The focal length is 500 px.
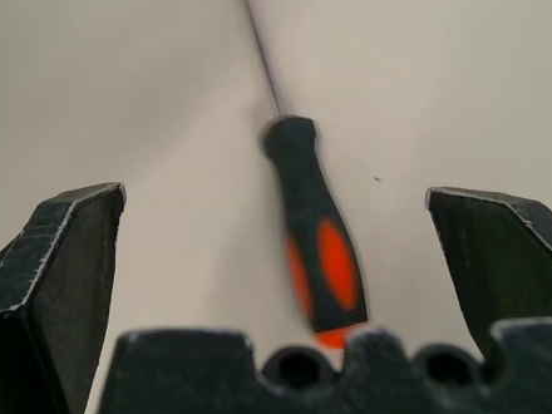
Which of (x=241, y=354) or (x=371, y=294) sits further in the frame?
(x=371, y=294)

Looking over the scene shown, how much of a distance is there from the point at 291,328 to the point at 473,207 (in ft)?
0.41

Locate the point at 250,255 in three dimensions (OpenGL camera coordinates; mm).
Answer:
(-10, -19, -205)

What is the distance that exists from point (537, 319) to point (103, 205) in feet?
0.23

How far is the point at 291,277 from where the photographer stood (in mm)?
206

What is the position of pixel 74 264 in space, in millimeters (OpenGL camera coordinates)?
(-29, -8, -71)

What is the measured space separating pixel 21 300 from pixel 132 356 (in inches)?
0.63

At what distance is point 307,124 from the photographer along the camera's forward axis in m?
0.21

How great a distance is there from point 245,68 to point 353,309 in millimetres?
116

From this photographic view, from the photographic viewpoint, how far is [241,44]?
0.23m

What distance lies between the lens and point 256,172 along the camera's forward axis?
0.22 meters

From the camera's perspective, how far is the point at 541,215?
7.6cm

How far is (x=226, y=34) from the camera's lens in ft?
0.74

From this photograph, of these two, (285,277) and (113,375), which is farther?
(285,277)

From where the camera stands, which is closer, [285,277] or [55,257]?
[55,257]

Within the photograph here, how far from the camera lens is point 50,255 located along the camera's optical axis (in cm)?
6.4

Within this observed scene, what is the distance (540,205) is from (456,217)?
0.059 feet

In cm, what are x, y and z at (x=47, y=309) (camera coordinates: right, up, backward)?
(-2.9, -1.3, -6.1)

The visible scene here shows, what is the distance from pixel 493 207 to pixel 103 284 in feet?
0.21

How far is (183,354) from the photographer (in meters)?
0.05

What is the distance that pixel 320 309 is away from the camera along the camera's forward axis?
0.19 metres
